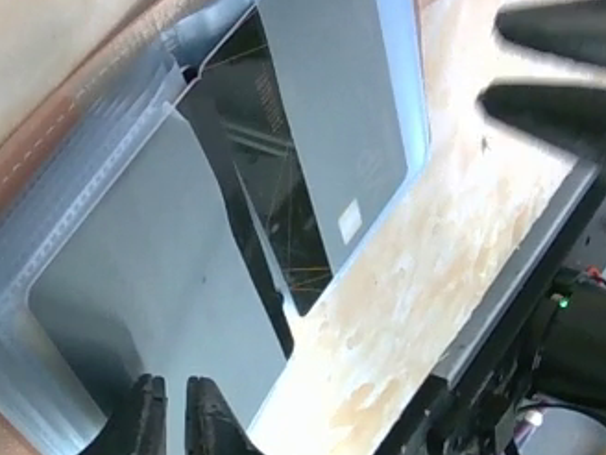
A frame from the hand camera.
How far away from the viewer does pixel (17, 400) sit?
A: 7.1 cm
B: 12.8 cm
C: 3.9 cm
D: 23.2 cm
B
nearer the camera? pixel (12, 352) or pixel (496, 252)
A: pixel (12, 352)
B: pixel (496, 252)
A
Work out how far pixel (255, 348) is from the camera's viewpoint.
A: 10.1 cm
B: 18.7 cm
B
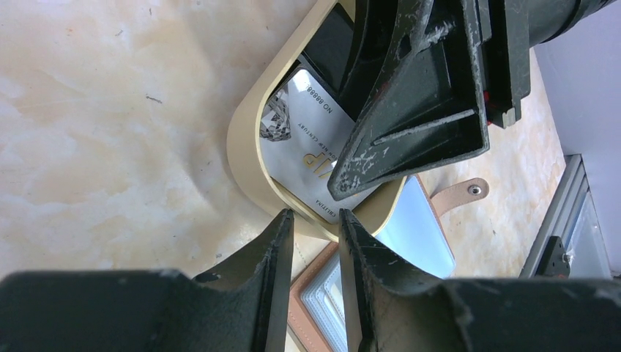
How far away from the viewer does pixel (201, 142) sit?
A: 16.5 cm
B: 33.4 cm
A
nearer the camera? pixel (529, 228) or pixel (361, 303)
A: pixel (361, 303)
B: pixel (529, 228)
A
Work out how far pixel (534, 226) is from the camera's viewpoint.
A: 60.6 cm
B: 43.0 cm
B
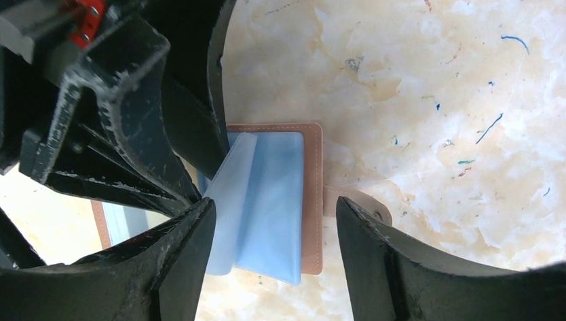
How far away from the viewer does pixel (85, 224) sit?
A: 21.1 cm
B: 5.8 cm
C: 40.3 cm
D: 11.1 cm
A
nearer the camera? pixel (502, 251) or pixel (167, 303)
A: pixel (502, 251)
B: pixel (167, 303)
B
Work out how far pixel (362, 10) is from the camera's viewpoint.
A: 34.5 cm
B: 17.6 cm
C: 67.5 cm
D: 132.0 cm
B
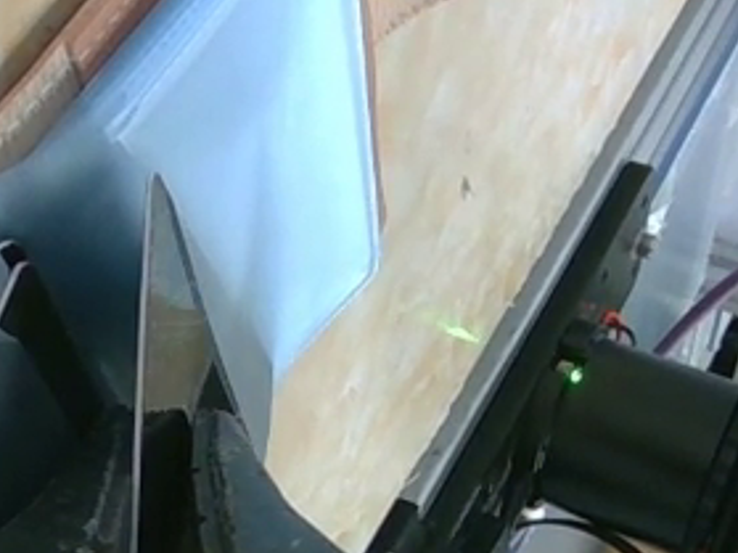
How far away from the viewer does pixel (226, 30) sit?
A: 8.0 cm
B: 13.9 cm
B
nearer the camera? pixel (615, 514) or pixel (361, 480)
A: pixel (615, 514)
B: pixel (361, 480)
B
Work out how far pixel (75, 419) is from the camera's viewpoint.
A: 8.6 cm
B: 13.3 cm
B
